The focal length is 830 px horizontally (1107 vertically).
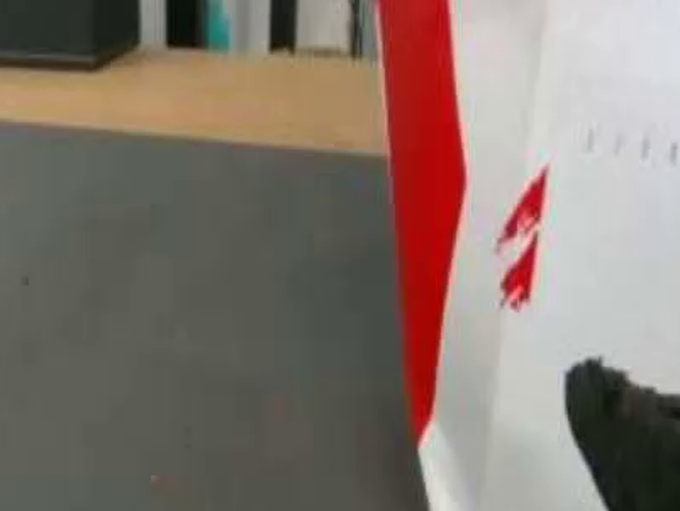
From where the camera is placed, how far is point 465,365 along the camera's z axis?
22.7 cm

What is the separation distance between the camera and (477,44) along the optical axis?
209 mm

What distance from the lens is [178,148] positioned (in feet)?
1.868

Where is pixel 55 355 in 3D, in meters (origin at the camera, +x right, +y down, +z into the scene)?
(-0.121, 0.031, 0.339)

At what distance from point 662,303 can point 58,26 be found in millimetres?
642

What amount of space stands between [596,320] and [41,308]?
0.256 m

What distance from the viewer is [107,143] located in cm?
57.1

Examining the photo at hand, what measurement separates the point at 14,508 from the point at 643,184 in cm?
19.7

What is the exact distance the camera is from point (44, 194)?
1.598 feet

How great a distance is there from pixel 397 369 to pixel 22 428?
151 mm

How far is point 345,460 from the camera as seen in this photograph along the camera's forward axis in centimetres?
29.6

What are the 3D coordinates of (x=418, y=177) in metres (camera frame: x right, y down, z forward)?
(0.019, -0.015, 0.231)

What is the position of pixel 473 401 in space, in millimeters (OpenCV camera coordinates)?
(34, 29, 226)

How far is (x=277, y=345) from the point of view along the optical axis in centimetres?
35.9

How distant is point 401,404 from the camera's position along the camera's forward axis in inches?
12.83

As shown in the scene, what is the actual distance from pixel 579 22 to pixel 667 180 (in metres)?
0.032

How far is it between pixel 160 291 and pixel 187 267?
2.6cm

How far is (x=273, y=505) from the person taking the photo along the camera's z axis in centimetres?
27.4
